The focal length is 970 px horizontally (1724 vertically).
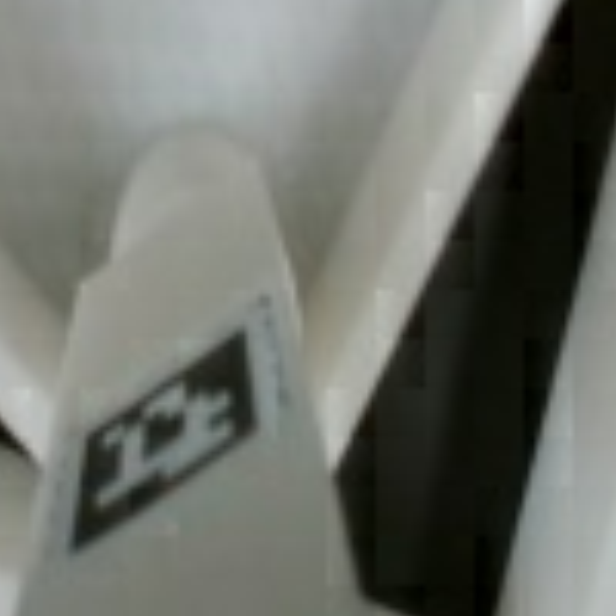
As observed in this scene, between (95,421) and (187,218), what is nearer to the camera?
(95,421)

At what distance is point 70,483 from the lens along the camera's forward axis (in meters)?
0.11

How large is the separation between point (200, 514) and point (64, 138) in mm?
97

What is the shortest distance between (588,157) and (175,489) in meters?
0.13

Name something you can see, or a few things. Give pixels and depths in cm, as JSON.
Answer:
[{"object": "tagged leg", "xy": [187, 551], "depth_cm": 8.9}]

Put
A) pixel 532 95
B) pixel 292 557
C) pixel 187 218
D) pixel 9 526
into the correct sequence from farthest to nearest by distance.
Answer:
pixel 532 95 > pixel 9 526 > pixel 187 218 > pixel 292 557

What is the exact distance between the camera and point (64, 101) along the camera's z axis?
17.7 cm

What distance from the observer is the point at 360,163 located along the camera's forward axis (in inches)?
7.41

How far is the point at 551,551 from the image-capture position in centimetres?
19.8

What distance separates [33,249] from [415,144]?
7.1 cm

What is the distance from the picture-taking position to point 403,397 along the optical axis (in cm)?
20.4

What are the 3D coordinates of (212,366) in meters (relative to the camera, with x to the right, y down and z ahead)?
(-0.011, 0.004, 0.113)

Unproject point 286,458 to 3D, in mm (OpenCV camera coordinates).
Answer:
(-2, 8, 93)

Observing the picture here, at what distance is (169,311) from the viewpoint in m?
0.13

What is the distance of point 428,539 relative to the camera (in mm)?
211

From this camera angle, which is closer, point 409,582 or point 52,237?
point 52,237

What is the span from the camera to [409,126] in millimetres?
182

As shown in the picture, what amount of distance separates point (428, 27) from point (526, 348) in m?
0.04
